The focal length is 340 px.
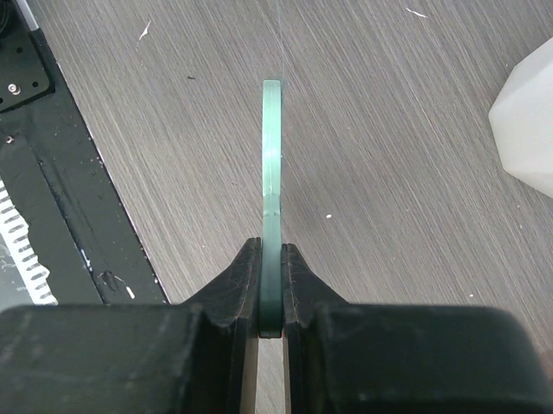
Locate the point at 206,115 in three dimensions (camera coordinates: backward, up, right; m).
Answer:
(-0.358, 0.097, -0.076)

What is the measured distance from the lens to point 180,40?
0.360 metres

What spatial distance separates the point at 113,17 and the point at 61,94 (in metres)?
0.100

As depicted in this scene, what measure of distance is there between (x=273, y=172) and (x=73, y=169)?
28.9 centimetres

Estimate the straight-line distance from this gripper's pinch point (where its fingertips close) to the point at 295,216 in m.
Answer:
0.207

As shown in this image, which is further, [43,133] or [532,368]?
[43,133]

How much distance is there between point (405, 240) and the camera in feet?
1.166

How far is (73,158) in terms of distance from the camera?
35.5 centimetres

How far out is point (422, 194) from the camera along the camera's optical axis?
1.170ft

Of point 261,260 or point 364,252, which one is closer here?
point 261,260

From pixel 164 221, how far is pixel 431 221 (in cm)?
28.1

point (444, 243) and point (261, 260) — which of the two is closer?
point (261, 260)

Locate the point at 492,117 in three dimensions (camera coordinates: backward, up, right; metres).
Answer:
(-0.353, 0.094, 0.226)

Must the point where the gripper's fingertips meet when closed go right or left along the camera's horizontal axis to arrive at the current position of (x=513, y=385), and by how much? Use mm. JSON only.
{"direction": "right", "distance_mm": 24}

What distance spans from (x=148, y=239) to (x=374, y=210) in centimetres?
24.0

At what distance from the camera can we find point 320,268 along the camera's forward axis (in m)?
0.354

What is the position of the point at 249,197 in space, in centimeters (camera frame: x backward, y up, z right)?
(-35.6, 1.0, -3.0)

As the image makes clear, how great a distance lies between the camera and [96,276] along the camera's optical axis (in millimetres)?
352

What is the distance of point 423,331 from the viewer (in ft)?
0.109

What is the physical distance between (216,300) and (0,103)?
1.338 ft

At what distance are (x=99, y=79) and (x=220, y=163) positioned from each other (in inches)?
6.24

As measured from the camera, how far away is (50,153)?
0.355 meters

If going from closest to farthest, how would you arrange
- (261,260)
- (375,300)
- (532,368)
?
(532,368)
(261,260)
(375,300)

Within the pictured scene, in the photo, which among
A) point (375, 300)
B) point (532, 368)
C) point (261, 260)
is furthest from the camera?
point (375, 300)

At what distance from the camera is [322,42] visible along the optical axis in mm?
360

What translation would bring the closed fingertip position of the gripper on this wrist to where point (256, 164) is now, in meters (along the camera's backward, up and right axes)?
(-0.207, 0.063, -0.020)

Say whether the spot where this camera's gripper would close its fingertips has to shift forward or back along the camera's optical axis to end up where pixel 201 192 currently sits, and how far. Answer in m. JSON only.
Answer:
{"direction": "forward", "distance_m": 0.206}
